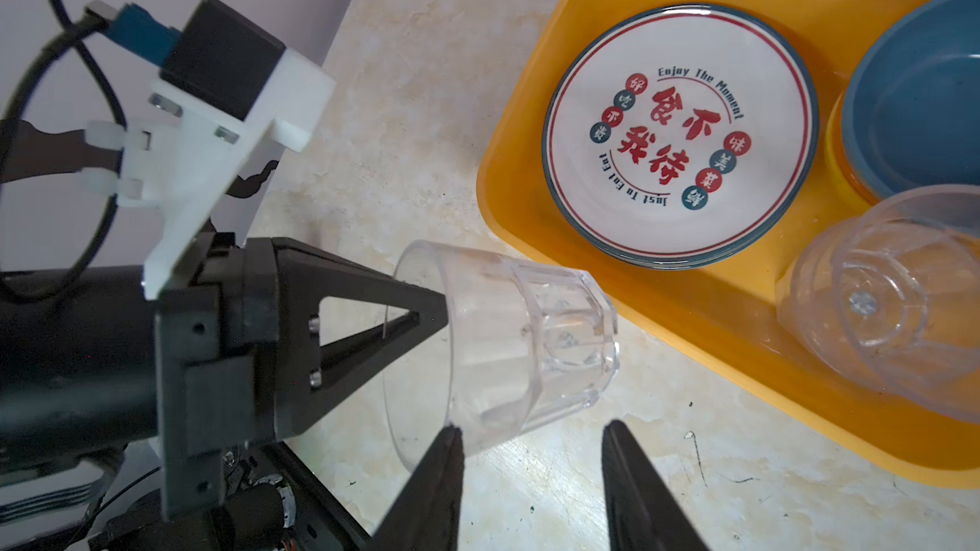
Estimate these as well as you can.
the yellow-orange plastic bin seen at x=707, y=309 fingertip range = 10 inches
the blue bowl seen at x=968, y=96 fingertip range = 12 inches
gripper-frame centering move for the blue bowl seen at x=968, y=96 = right 10 inches / up 2 inches
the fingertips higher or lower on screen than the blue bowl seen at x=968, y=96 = lower
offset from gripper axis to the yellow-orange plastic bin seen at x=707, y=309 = right 6 inches / down 4 inches
